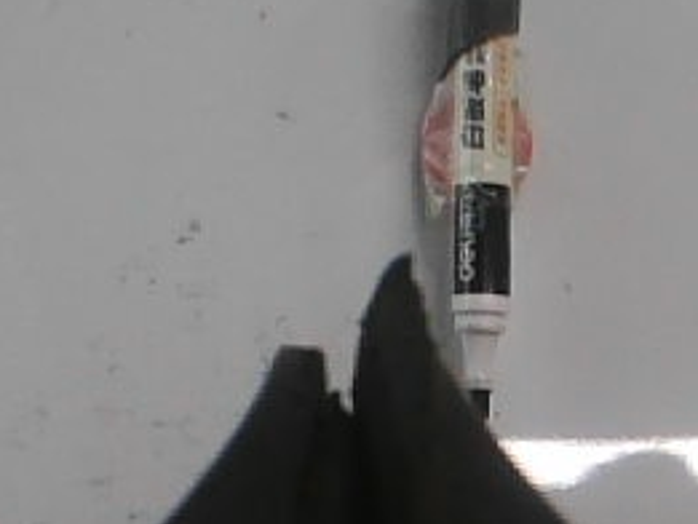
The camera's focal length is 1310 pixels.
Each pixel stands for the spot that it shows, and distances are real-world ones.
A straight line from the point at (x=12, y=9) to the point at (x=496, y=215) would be 15 cm long.
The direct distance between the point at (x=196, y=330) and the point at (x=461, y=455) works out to 26 cm.
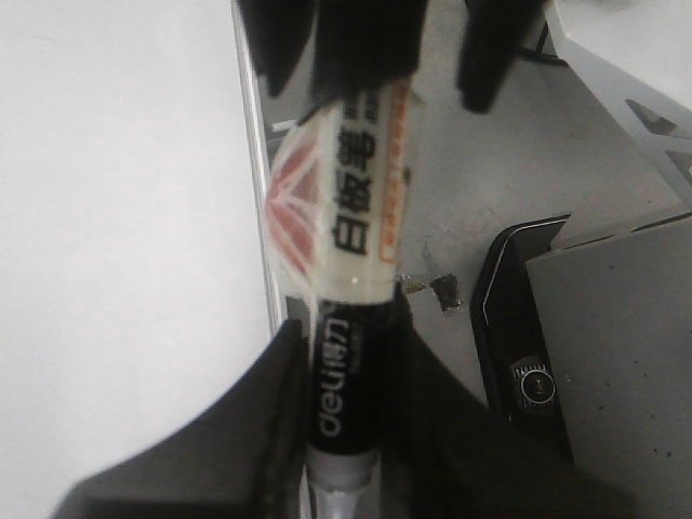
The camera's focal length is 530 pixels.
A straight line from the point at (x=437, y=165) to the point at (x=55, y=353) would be 86 cm long.
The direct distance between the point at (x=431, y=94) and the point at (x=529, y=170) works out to 24 cm.
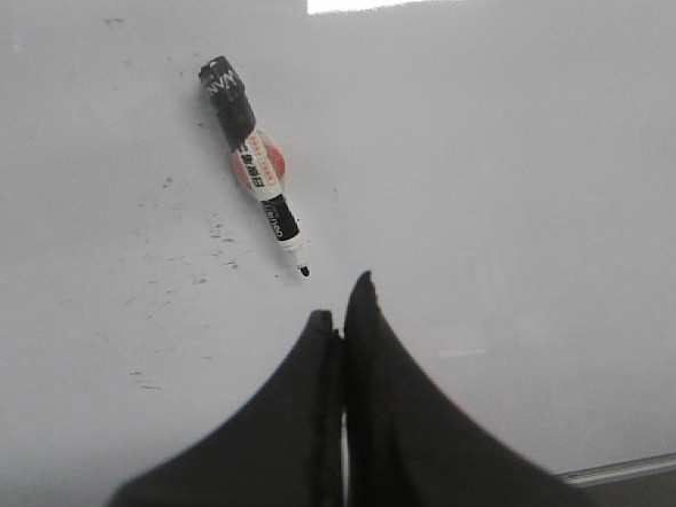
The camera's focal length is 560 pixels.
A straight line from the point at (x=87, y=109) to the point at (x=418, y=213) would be 20 cm long.
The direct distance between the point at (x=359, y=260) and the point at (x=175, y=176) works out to 13 cm.
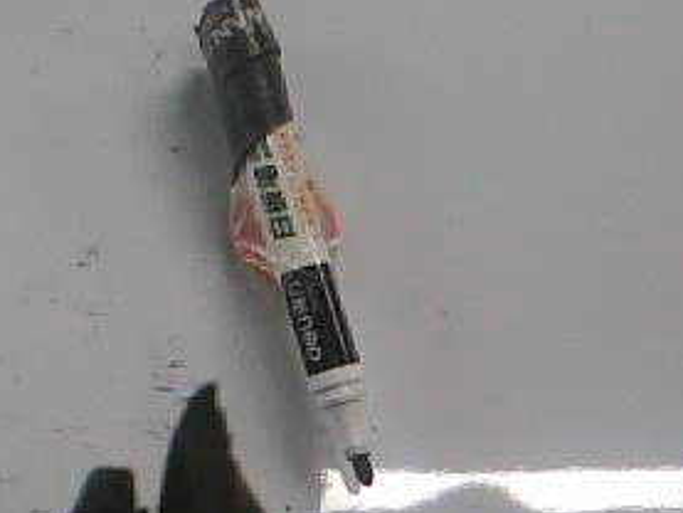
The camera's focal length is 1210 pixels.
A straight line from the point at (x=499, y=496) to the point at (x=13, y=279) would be 15 cm long.
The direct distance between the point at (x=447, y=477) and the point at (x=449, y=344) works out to 4 cm.
